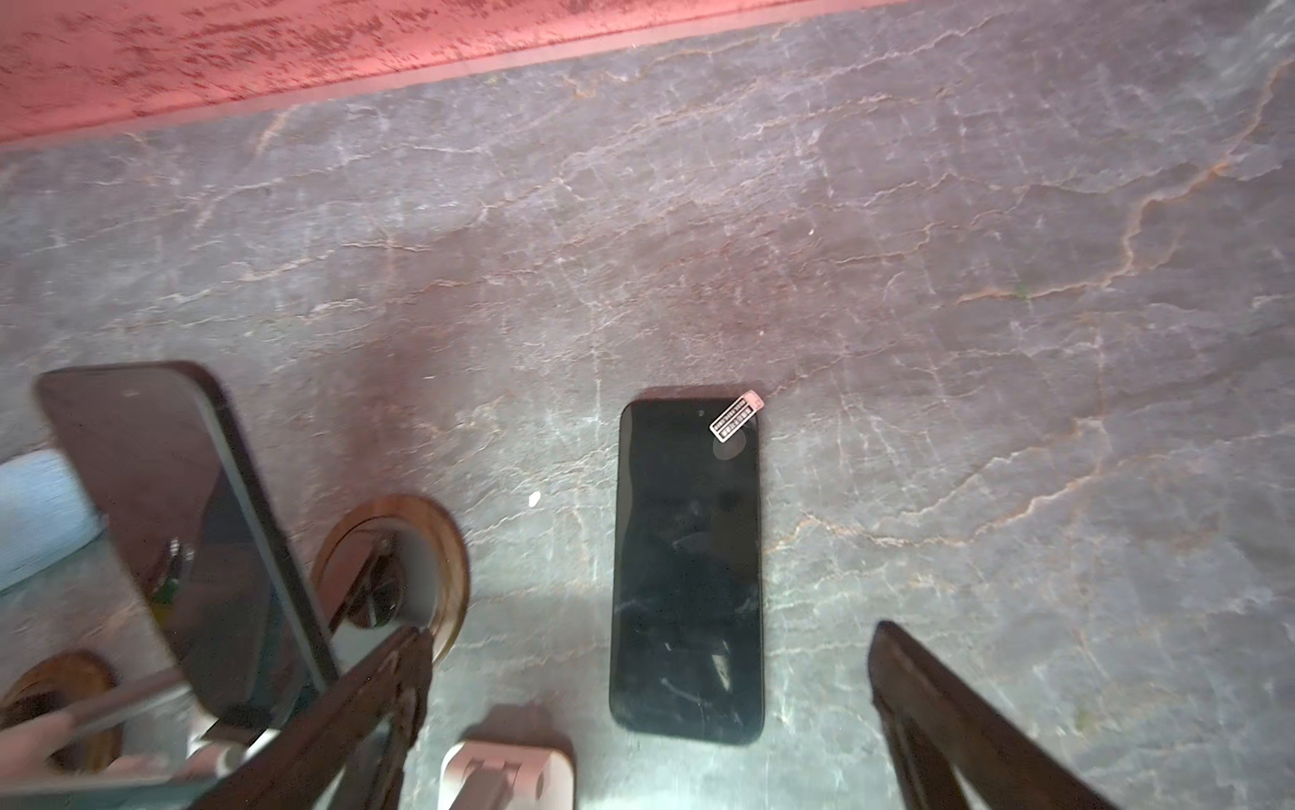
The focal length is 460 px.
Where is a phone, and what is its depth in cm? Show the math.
Location: (685, 600)
Edge pixels: (614, 571), (759, 571)
Size in the image = 759 - 614 = 145 px
Physical size ≈ 7.0 cm
Distance = focal length * physical size / size in the image = 460 * 7.0 / 145 = 22.2 cm
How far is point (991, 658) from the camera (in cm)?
19.8
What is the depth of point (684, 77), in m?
0.295
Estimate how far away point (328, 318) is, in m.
0.300
